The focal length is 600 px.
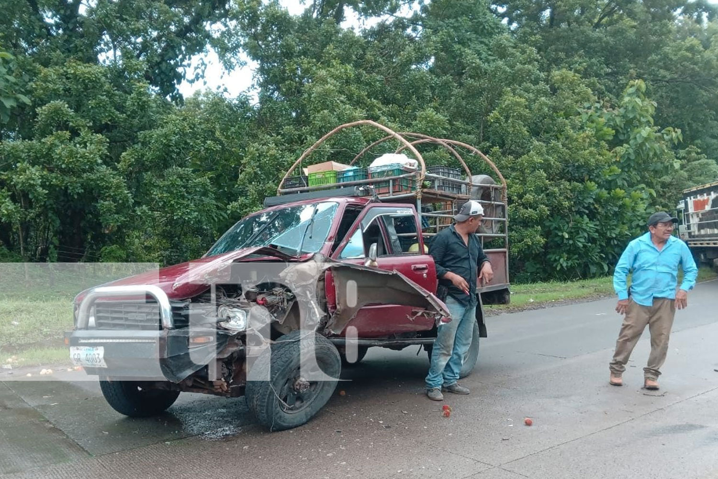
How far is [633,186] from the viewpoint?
65.7 ft

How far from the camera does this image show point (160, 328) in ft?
15.5

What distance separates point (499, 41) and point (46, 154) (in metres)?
12.9

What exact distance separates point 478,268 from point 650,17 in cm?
2294

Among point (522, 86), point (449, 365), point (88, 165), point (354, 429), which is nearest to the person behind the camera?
point (354, 429)

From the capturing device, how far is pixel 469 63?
17.8 meters

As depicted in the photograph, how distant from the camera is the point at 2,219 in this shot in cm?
1182

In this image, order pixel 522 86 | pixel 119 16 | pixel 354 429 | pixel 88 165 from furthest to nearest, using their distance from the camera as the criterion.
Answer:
pixel 522 86, pixel 119 16, pixel 88 165, pixel 354 429

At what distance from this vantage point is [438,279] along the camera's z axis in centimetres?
627

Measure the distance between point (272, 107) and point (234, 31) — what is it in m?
2.64

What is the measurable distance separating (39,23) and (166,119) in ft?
14.6

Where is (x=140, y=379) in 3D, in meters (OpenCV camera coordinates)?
(-1.73, 1.10, 4.77)

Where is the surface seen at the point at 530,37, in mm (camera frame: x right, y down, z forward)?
(5952, -7015, 20984)

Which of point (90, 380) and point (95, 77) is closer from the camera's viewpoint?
point (90, 380)

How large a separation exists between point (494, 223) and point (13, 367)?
6.80 m

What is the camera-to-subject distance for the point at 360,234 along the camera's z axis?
621cm

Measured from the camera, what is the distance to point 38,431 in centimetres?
529

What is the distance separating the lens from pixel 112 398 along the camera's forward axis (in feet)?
18.2

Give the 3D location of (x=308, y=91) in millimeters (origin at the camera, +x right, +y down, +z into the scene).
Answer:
(-1257, -3642, 14922)

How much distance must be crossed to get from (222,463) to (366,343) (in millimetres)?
1994

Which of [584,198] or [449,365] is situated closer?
[449,365]

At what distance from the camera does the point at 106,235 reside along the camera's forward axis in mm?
14391
